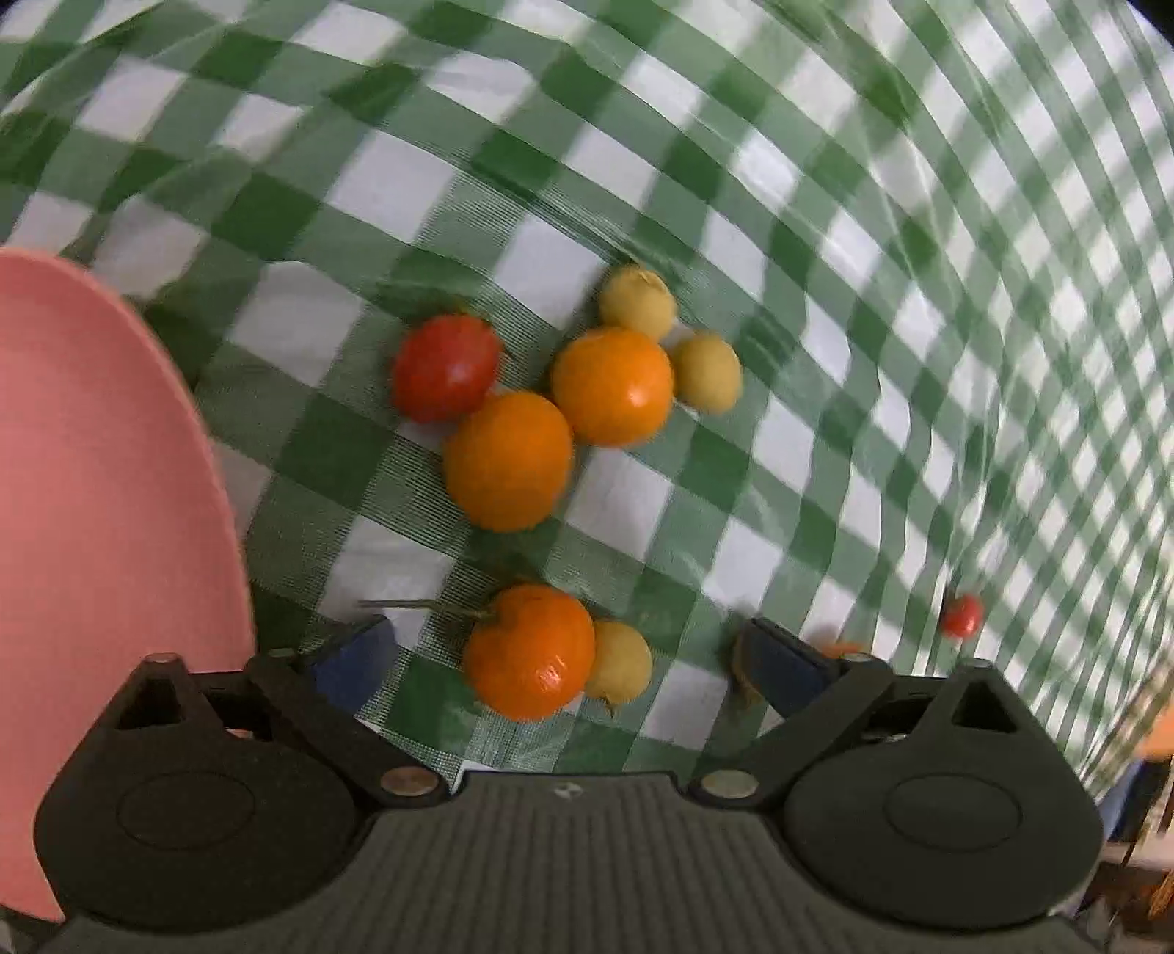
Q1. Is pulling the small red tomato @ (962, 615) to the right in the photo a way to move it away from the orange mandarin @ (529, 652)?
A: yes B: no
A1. A: yes

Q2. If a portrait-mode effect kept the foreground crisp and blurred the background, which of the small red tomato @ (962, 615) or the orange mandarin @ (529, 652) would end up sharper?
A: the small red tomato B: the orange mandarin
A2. B: the orange mandarin

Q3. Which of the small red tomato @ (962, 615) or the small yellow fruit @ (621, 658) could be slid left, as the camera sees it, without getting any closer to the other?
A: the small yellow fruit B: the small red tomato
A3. A: the small yellow fruit

